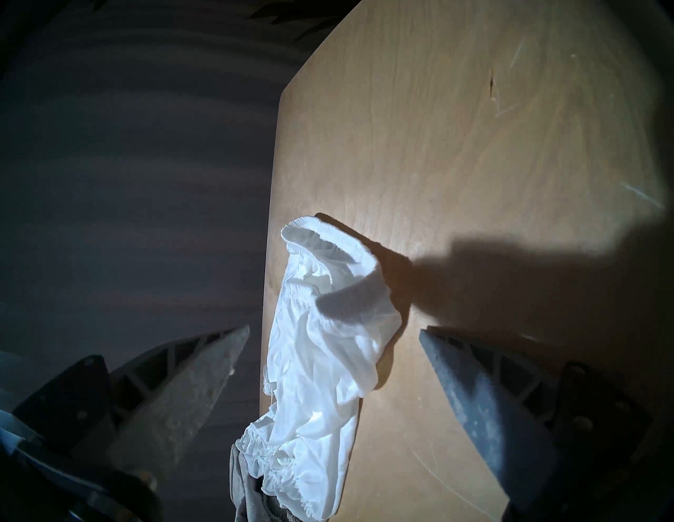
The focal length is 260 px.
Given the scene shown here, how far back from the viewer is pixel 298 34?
0.808m

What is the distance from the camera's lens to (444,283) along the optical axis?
113 millimetres

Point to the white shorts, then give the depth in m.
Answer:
(328, 345), 0.137 m

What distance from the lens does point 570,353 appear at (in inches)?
2.59

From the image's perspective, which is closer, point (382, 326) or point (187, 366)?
point (187, 366)

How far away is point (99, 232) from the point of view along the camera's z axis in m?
0.737

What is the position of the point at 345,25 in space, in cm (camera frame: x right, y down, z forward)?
(1.2, -21.3, 20.1)

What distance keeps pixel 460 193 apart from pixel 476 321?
5.4 cm

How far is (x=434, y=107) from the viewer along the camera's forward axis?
117mm

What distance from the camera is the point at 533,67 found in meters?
0.072

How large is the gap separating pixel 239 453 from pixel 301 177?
16.40 inches

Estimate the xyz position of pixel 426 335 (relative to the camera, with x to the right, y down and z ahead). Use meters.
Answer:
(0.041, 0.033, 0.110)

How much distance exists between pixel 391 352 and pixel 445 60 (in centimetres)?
15.6

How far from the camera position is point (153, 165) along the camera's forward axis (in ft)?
2.478

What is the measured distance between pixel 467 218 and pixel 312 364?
136 mm

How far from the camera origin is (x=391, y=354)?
5.74 inches

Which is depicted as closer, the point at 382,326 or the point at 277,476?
the point at 382,326
